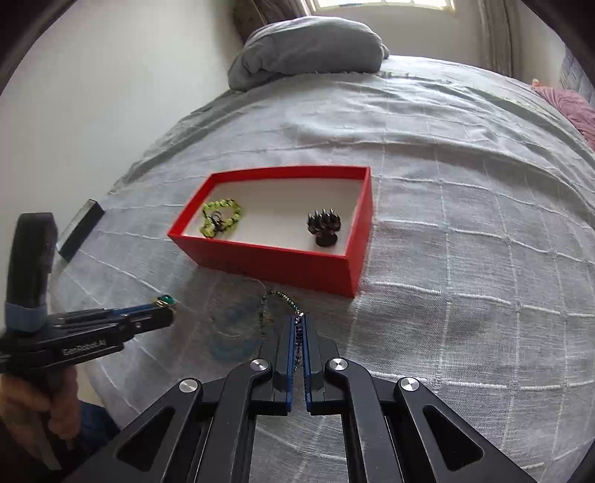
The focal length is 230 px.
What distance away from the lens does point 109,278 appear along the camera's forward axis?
293mm

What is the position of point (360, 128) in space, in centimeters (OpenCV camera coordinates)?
(10.0, -21.4, 31.8)

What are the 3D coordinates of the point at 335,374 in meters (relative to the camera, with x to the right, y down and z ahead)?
(0.013, 0.040, 0.074)

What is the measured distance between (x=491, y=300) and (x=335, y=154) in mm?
260

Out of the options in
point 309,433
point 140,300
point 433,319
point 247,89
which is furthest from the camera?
point 247,89

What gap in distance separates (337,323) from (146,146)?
157.7 cm

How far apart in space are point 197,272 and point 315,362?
0.650ft

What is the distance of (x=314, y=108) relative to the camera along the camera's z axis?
0.42m

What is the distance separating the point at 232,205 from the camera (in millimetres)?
216

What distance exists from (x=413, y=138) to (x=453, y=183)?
91 mm

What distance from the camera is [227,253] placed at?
183 mm

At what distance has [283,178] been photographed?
0.698 feet

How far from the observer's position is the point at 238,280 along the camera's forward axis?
217mm

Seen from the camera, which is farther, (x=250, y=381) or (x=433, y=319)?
(x=433, y=319)

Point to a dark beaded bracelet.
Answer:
[273,303]

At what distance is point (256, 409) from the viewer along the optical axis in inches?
2.60

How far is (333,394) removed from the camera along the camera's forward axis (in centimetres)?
6.9

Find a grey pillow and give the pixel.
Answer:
(308, 51)

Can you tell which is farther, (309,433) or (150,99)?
(150,99)
